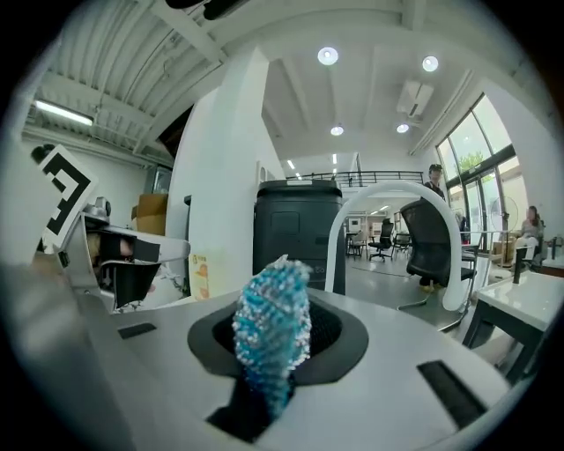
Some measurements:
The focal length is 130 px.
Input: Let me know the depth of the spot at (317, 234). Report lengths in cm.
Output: 69.2 cm
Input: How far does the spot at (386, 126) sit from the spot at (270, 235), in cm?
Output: 639.4 cm
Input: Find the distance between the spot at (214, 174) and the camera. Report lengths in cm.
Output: 49.9 cm
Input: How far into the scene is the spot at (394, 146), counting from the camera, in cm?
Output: 399.9 cm
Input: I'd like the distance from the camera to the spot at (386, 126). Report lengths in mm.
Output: 3688 mm
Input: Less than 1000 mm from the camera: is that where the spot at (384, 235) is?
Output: no
